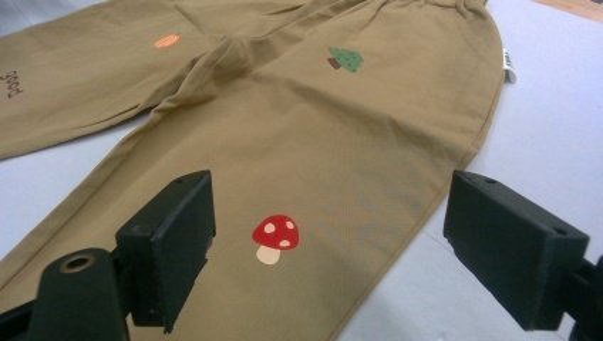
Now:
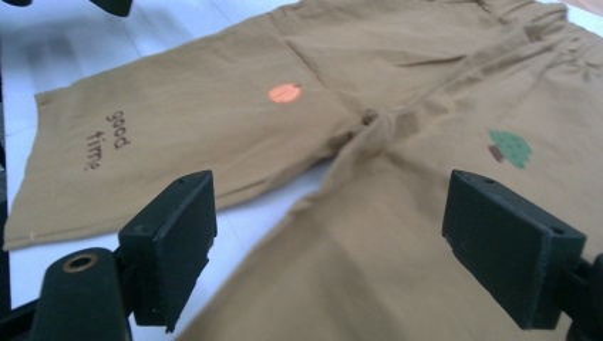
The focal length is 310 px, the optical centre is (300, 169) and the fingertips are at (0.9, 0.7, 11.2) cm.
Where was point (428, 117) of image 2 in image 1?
[284, 45]
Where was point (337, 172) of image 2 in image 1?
[192, 79]
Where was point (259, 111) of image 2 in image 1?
[143, 56]
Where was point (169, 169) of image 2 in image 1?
[61, 106]
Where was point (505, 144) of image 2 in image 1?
[343, 57]
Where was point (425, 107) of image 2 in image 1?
[281, 36]
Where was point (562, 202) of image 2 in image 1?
[380, 90]
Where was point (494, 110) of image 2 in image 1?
[335, 34]
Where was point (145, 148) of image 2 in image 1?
[38, 93]
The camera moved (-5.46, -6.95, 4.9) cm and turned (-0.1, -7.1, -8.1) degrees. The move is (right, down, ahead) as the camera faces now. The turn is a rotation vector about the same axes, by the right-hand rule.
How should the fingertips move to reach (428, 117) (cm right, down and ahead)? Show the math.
Same point in image 1: (284, 45)
Lens distortion: small
Corrected for the turn = (284, 45) rotated by (0.1, 7.1, 8.1) degrees = (340, 45)
Parallax in x = 340 − 428 = -88 px
Pixels from centre = 340 − 300 = 40 px
Depth = (focal length × move right − pixels from centre × move ahead) ÷ parallax = (310 × (-5.46) − 40 × 4.9) ÷ (-88) = (-1692.6 − 196) ÷ (-88) = -1888.6 ÷ (-88) = 21.5 cm
Right of the camera = (x − centre x) × depth ÷ focal length = (428 − 300) × 21.5 ÷ 310 = 8.9 cm
Down from the camera = (y − centre y) × depth ÷ focal length = (117 − 169) × 21.5 ÷ 310 = -3.6 cm
Offset = (right, down, depth) − fingertips = (8.9, -3.6, 21.5) − (0.9, 0.7, 11.2) = (8.0, -4.3, 10.3) cm
Between the fingers? no
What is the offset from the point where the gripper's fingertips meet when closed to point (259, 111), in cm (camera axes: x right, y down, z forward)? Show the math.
Same point in image 1: (143, 56)
Lens distortion: small
Corrected for the turn = (143, 56) rotated by (0.1, 7.1, 8.1) degrees = (205, 44)
Parallax in y = 44 − 111 = -67 px
Pixels from centre = 44 − 169 = -125 px
Depth = (focal length × move down − pixels from centre × move ahead) ÷ parallax = (310 × (-6.95) − (-125) × 4.9) ÷ (-67) = (-2154.5 − (-612.5)) ÷ (-67) = -1542 ÷ (-67) = 23.0 cm
Right of the camera = (x − centre x) × depth ÷ focal length = (259 − 300) × 23.0 ÷ 310 = -3.0 cm
Down from the camera = (y − centre y) × depth ÷ focal length = (111 − 169) × 23.0 ÷ 310 = -4.3 cm
Offset = (right, down, depth) − fingertips = (-3.0, -4.3, 23.0) − (0.9, 0.7, 11.2) = (-3.9, -5.0, 11.8) cm
Between the fingers? no
